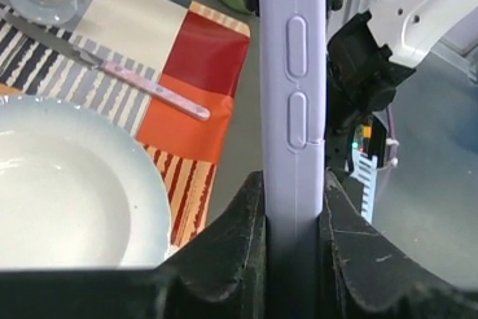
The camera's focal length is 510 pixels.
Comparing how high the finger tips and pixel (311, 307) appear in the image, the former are higher.
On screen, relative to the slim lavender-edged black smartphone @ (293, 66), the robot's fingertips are lower.
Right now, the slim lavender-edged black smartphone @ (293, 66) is 6.2 cm from the gripper tips.
